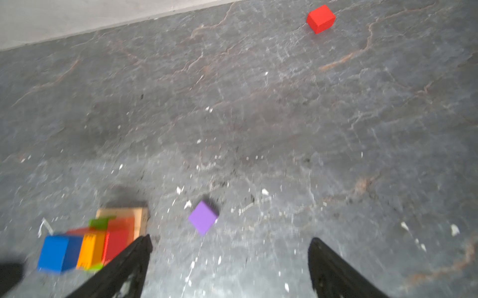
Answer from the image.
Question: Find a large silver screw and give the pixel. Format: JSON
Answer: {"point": null}

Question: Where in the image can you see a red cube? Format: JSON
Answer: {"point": [320, 18]}

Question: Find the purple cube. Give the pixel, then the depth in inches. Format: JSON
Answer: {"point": [203, 217], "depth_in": 8.6}

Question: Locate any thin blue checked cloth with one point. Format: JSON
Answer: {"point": null}

